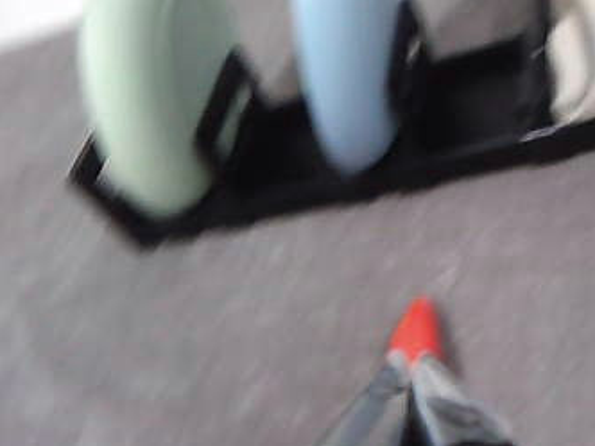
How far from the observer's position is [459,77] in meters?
0.545

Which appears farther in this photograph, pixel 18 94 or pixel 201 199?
pixel 18 94

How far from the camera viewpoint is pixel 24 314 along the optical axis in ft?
1.973

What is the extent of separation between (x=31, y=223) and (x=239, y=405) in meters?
0.316

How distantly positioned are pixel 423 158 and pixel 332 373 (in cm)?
14.5

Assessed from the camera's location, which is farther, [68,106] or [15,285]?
[68,106]

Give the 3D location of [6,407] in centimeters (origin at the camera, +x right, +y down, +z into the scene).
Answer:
(-18.0, 11.6, 53.9)

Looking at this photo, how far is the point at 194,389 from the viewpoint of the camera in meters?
0.470

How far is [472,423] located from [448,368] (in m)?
0.298

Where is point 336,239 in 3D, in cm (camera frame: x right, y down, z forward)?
(2.4, 1.0, 49.8)

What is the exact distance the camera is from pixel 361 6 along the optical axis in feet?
1.337

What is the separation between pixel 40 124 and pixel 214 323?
1.295 ft

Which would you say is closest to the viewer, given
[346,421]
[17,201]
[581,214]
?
[346,421]

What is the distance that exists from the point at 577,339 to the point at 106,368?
0.955 feet

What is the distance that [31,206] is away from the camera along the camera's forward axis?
70.6cm

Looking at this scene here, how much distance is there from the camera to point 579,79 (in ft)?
1.466

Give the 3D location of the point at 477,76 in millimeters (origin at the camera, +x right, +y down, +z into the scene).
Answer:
(122, -100, 539)

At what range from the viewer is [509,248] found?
0.425 metres

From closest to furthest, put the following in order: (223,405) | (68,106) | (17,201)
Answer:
(223,405) < (17,201) < (68,106)

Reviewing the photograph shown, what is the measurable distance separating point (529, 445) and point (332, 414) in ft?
0.348

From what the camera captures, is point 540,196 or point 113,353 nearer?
point 540,196

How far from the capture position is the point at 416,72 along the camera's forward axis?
51.0cm

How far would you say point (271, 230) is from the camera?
1.752 feet
